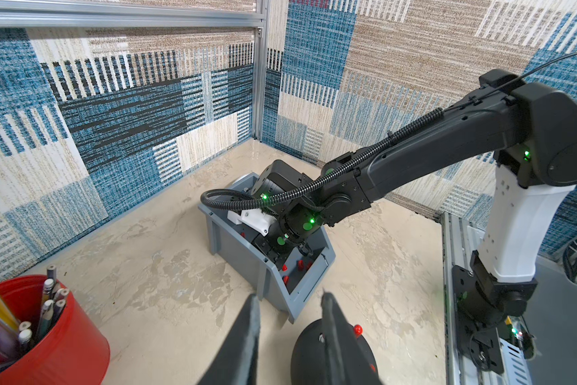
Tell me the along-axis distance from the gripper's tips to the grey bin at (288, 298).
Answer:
18.4 cm
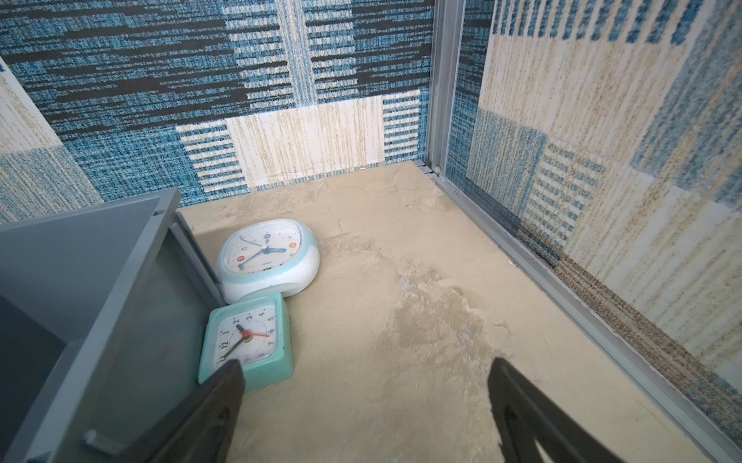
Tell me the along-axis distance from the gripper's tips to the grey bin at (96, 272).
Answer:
11.5 cm
